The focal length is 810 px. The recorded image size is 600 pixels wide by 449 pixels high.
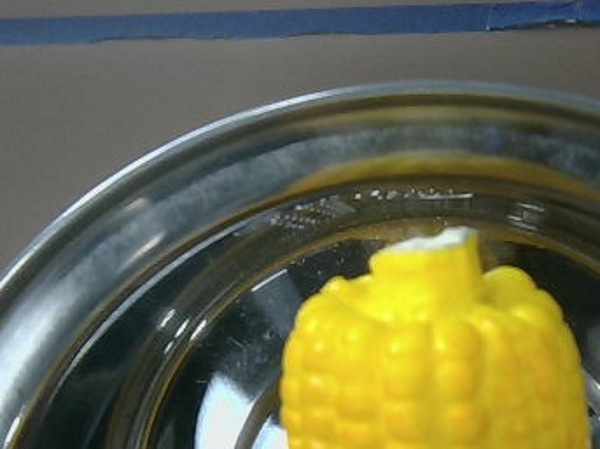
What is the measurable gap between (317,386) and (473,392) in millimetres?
27

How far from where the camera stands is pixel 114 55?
0.32 metres

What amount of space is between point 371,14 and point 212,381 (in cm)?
14.2

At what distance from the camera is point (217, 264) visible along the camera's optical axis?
0.736ft

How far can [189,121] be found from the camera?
0.31 m

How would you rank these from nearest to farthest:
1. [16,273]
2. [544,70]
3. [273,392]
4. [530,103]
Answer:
1. [530,103]
2. [16,273]
3. [273,392]
4. [544,70]

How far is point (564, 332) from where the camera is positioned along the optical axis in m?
0.14

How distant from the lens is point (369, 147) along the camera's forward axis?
0.580 feet

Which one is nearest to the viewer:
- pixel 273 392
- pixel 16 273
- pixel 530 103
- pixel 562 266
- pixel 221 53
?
pixel 530 103

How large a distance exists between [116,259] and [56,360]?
1.14 inches

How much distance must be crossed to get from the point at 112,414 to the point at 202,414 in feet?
0.12

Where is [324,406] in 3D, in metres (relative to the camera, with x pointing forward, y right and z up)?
(0.137, 0.004, -0.031)

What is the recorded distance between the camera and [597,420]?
0.25m

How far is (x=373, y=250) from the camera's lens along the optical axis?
0.763ft

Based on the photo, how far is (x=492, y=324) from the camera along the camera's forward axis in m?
0.13

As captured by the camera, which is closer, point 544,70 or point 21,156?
point 544,70

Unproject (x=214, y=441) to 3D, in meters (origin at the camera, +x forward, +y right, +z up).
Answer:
(0.261, -0.028, -0.070)

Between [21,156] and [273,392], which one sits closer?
[273,392]

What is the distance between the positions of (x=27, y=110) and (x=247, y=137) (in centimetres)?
16.9

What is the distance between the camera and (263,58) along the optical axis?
30.6 centimetres

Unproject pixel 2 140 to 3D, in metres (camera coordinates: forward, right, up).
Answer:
(0.322, -0.111, 0.031)

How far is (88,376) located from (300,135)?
0.09 meters
